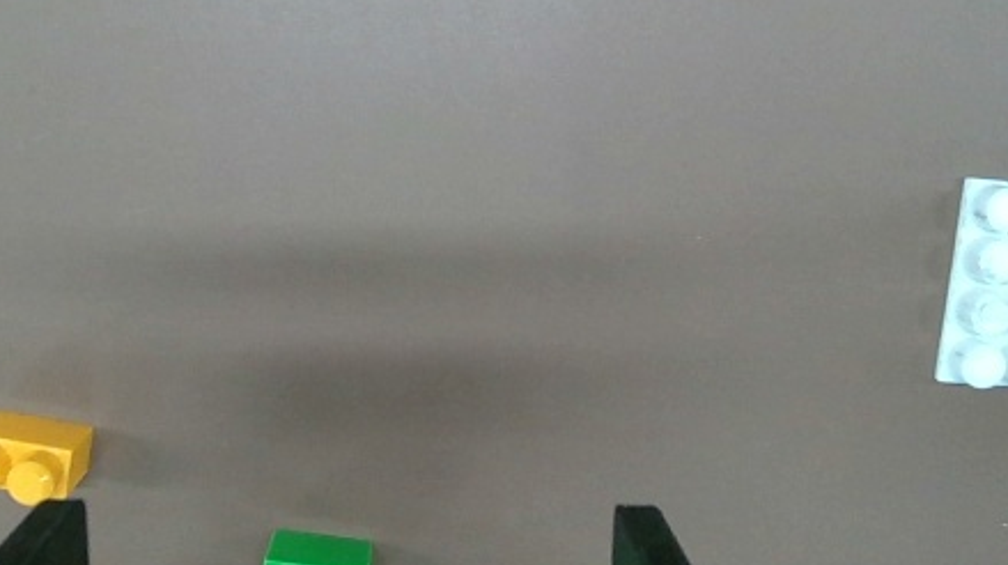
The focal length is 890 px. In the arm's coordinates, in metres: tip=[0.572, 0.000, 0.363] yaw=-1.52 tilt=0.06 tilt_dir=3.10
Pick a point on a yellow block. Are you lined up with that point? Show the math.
Yellow block: pixel (33, 458)
Where the gripper would land: (397, 198)
Offset right in the image ≈ -0.212 m
Offset up in the image ≈ -0.138 m
Image right, in the arm's axes = (cos(yaw), sin(yaw)) = (cos(-1.52), sin(-1.52)) = (0.051, -0.999)
Image up, in the arm's axes = (-sin(yaw), cos(yaw)) = (0.999, 0.051)
Move = offset right × image right + offset up × image up = -0.212 × (0.051, -0.999) + (-0.138) × (0.999, 0.051) = (-0.149, 0.205) m
Target = tip + move = (0.572, 0.000) + (-0.149, 0.205) = (0.423, 0.205) m
Distance to move = √((-0.149)² + 0.205²) = 0.253 m
Lined up (within 0.02 m)? 0.253 ≥ 0.02, so no
